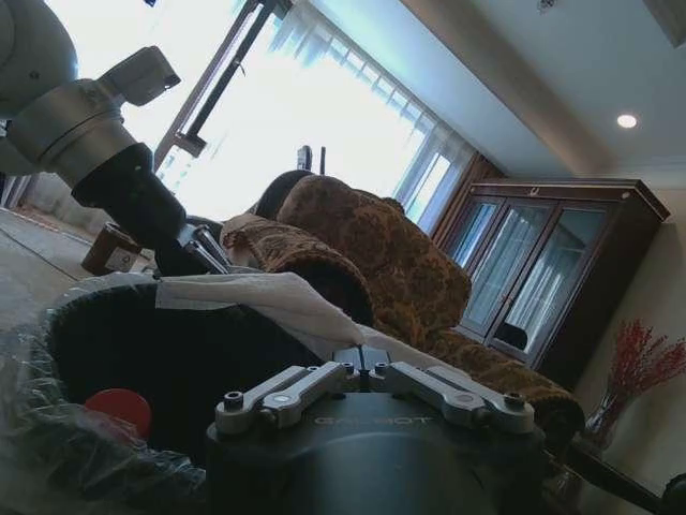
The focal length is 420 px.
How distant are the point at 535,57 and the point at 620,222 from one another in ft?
3.823

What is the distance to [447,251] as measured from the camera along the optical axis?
375.0 centimetres

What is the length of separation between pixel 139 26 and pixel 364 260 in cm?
252.3

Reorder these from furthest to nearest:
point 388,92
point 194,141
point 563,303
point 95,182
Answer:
point 388,92 → point 194,141 → point 563,303 → point 95,182

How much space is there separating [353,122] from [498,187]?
1343 mm

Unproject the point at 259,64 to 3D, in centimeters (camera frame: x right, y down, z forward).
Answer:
(-59.6, -149.3, 317.8)

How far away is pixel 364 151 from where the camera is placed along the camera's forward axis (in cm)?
362.4

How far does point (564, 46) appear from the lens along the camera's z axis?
8.005 ft

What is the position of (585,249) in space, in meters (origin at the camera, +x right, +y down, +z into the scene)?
(1.540, -0.069, 2.583)

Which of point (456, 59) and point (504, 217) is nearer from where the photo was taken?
point (456, 59)

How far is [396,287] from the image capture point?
1.623 m

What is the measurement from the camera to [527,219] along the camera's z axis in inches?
123.02

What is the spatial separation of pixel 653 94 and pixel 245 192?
274.7 centimetres

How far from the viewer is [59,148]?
12.42 inches

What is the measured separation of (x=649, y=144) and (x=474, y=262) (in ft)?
4.618

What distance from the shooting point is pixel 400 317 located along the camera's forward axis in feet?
5.188

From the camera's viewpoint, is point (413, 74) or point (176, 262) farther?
point (413, 74)

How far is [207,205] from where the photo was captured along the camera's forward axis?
10.538 feet

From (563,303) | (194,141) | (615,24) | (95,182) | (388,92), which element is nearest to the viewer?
(95,182)

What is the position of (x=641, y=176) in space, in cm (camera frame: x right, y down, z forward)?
(218.2, -60.4, 297.8)

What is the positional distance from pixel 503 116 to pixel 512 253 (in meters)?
1.017

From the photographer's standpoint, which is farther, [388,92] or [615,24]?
[388,92]

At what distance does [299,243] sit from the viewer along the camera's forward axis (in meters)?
0.963
